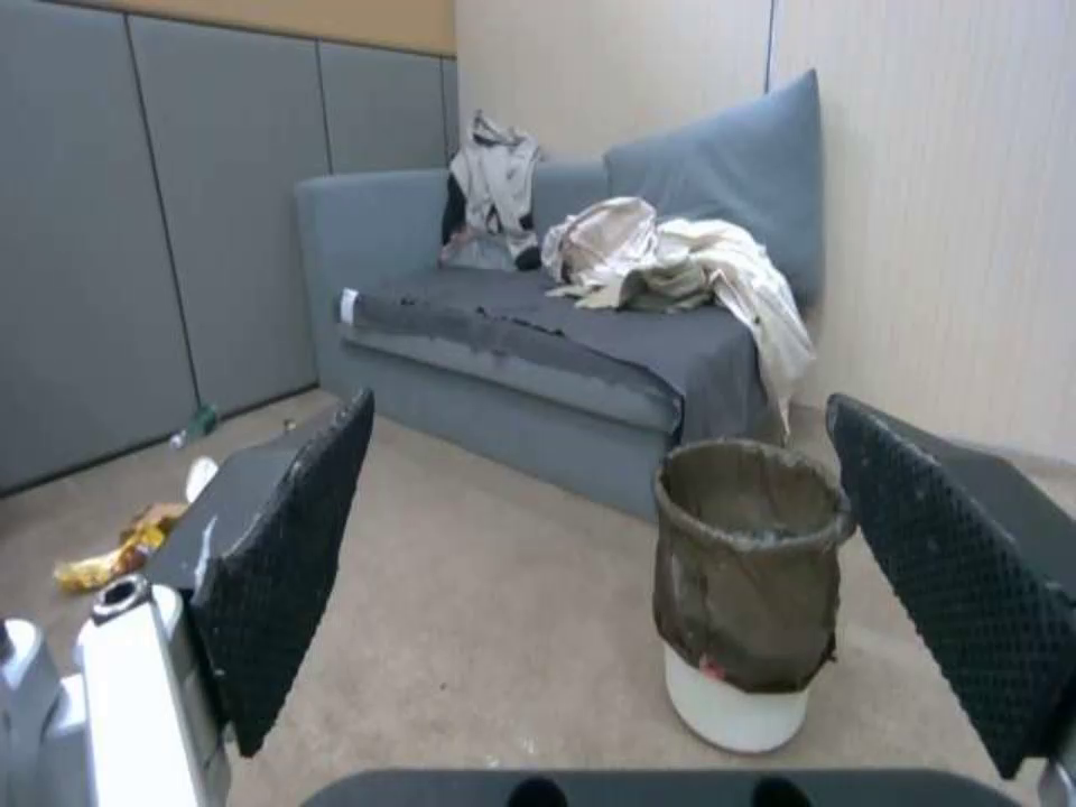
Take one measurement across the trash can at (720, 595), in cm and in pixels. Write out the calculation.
Real size ≈ 22.5 cm
Endpoints: (654, 595), (837, 595)
Apparent size = 837 − 654 = 183 px
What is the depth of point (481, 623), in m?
0.961
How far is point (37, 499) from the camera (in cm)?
141.2
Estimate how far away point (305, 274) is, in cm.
196.3
